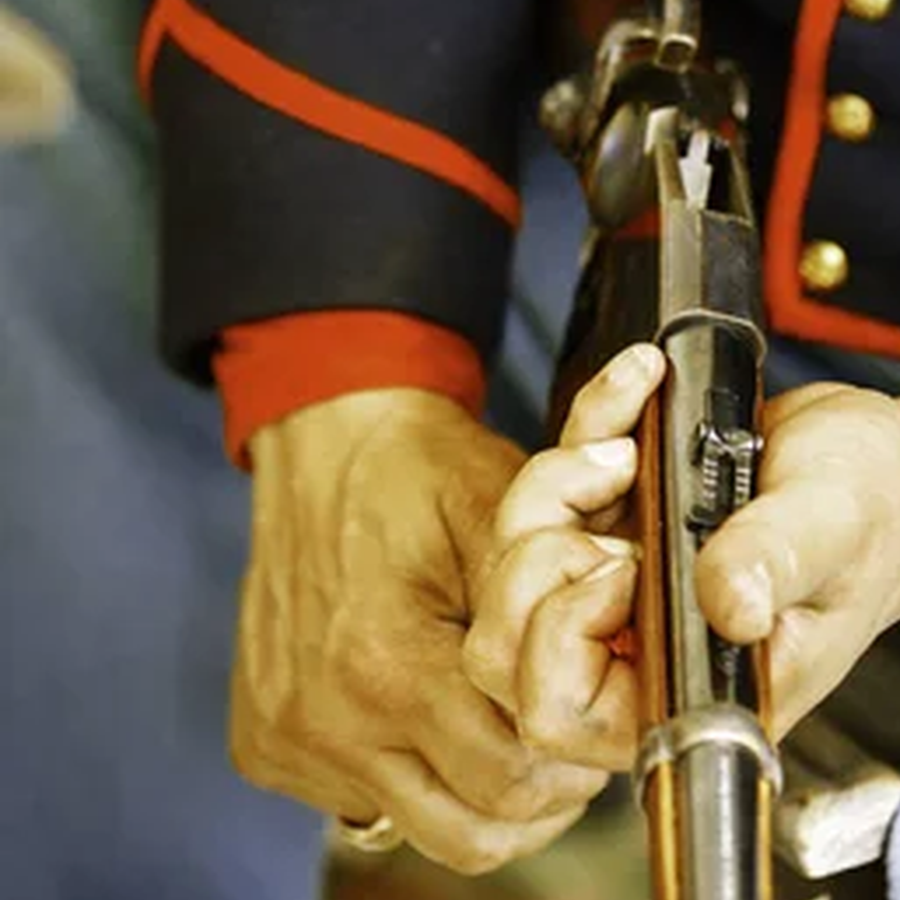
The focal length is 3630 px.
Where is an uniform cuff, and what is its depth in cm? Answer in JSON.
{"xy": [334, 365], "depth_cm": 103.7}
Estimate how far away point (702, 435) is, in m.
0.830
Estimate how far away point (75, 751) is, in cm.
105.9
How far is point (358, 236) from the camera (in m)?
1.054
